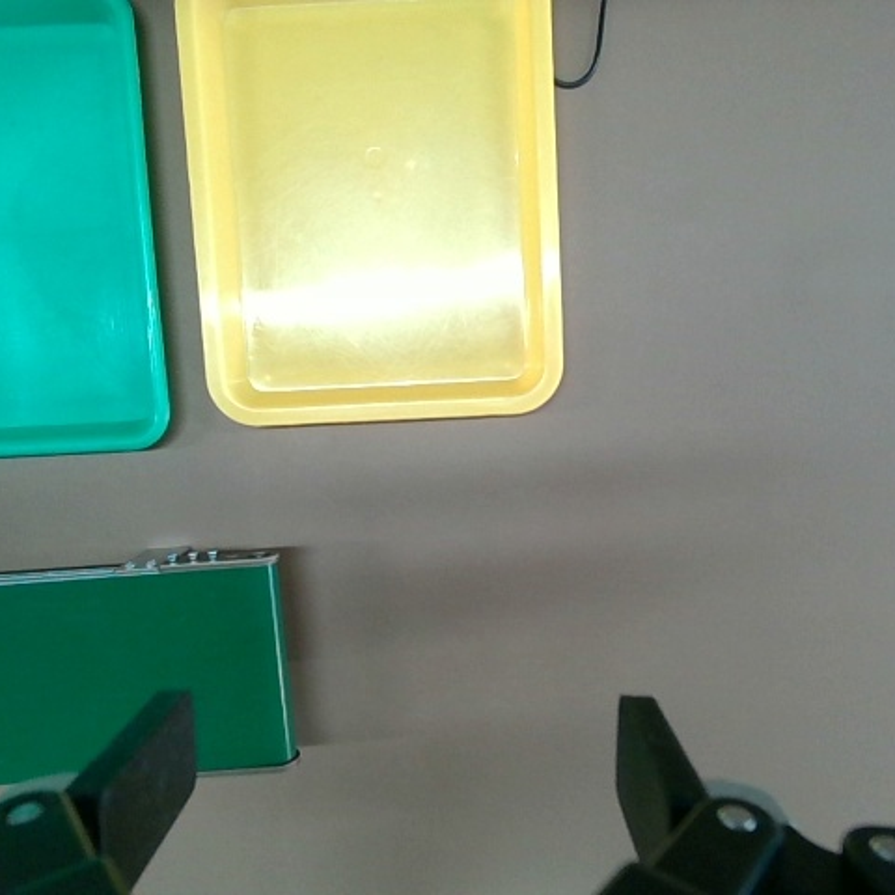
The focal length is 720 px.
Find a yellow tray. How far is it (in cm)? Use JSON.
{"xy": [371, 206], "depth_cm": 54.5}
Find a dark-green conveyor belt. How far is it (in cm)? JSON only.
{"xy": [64, 672], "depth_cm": 51.3}
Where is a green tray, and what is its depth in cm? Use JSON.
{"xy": [8, 224], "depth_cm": 54.4}
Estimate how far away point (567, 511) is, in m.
0.574
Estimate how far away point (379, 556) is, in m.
0.576
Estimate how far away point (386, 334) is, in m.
0.556
